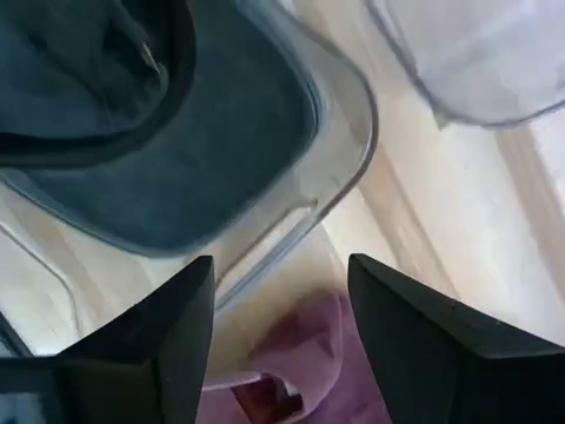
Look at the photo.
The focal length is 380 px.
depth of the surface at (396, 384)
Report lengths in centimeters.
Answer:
8.5
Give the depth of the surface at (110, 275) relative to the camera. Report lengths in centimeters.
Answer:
28.5
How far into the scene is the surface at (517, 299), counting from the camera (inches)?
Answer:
10.2
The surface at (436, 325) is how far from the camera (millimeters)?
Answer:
69
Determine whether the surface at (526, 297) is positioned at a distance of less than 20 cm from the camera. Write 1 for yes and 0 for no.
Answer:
0
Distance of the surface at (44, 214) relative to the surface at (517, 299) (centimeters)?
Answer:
33.6
